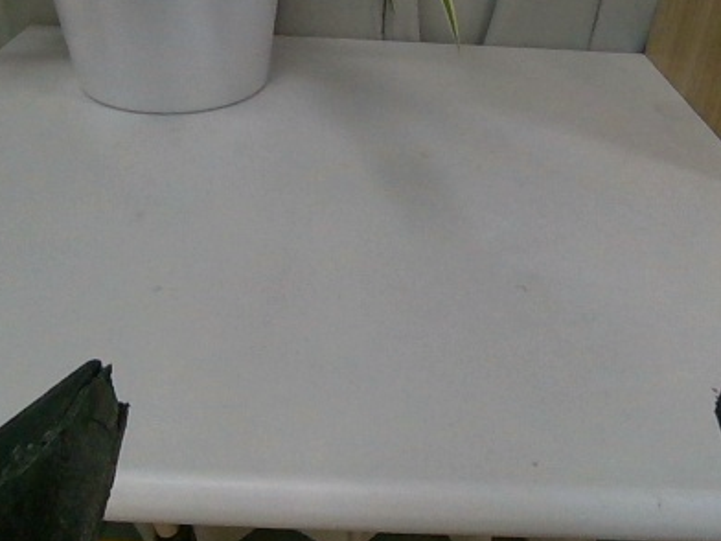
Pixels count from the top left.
What's farther from the viewpoint: the spot at [284, 50] or the spot at [289, 405]?
the spot at [284, 50]
Which is further into the scene, the spot at [65, 286] or the spot at [480, 210]?
the spot at [480, 210]
How far is the spot at [241, 306] from me, looking through this camera? Answer in millimeters.
345 mm
